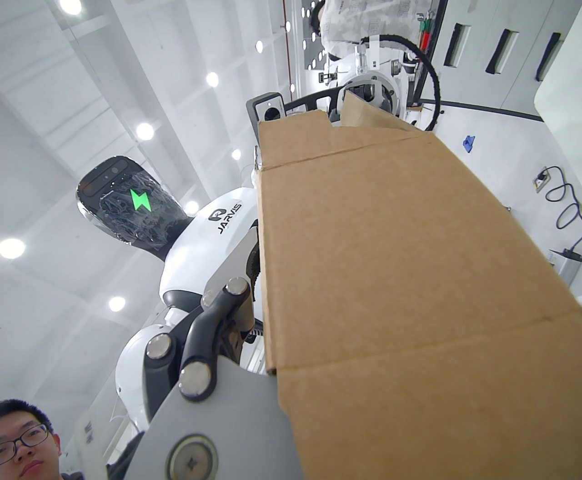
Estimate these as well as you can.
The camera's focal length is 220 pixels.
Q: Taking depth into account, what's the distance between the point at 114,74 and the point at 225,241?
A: ~4.84 m
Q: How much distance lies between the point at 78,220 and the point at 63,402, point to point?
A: ~3.44 m
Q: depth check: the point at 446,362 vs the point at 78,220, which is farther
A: The point at 78,220
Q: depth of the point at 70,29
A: ~2.80 m
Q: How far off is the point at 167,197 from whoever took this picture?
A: ~0.51 m
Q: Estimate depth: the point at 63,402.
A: ~3.70 m
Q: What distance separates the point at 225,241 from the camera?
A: ~0.37 m
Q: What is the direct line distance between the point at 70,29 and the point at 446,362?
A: ~5.13 m
